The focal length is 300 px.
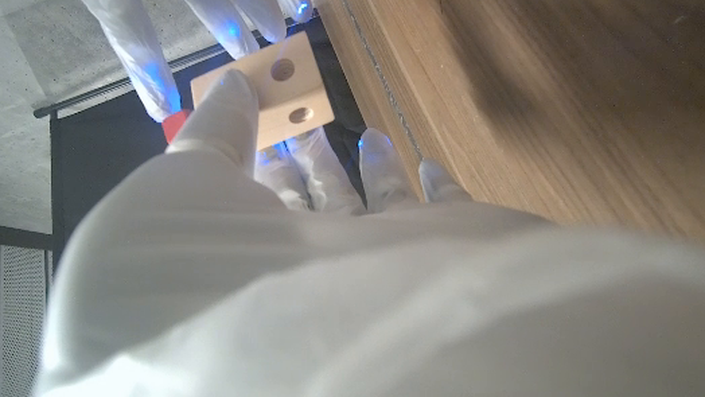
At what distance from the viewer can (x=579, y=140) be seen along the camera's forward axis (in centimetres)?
15.1

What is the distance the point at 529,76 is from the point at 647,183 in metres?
0.072

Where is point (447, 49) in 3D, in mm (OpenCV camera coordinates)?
(74, -109, 238)

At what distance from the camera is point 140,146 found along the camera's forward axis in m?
0.785

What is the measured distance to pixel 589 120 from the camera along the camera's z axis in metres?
0.142

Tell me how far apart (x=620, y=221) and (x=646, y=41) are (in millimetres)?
74

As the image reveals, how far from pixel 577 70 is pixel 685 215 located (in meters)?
0.066

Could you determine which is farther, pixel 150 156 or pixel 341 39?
pixel 150 156

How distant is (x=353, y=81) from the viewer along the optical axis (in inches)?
26.06

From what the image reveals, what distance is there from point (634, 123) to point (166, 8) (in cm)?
95.2

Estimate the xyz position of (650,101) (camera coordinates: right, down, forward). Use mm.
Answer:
(109, -33, 115)

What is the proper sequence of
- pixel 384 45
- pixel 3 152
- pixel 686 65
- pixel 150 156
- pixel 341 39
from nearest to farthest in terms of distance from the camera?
pixel 686 65
pixel 384 45
pixel 341 39
pixel 150 156
pixel 3 152

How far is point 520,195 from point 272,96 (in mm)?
177

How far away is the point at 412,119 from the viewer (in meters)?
0.369

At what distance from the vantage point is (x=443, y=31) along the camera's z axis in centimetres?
23.5

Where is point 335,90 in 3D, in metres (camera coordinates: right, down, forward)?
(-0.044, -0.251, 0.747)

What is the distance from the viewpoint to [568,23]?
134mm

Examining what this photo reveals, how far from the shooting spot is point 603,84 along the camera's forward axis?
0.424ft

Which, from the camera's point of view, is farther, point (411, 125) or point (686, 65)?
point (411, 125)

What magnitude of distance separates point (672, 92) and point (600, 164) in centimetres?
4.2

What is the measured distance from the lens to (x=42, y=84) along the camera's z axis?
0.770 m

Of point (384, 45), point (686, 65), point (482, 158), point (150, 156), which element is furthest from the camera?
point (150, 156)

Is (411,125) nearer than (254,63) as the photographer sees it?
No
